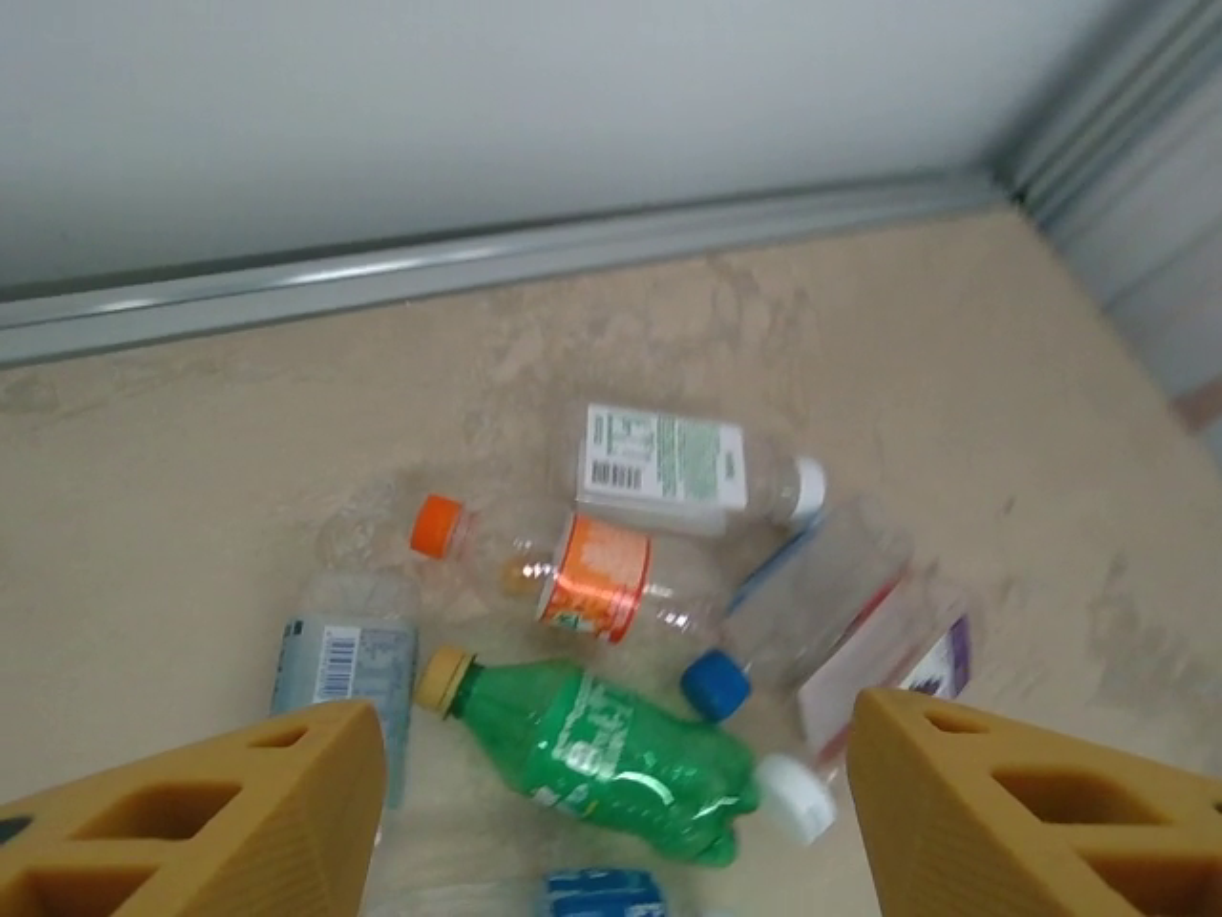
Operator: I'm about to grab the orange label at (596,577). How wide is it, in cm?
Robot: 4.4
Operator: Is it the orange label at (596,577) or the rail at (497,247) that's closer to the camera?
Robot: orange label
Operator: So which is further, the green bottle at (613,736) or the white-and-green label at (669,470)?
Robot: white-and-green label
Operator: Estimate the actual length of the green bottle at (613,736). Give it in cm.
Robot: 14.4
Operator: What's the green bottle at (613,736)'s width, in cm?
Robot: 5.7
Operator: Between the rail at (497,247) and the green bottle at (613,736), how far is it, in cm?
Robot: 34.2
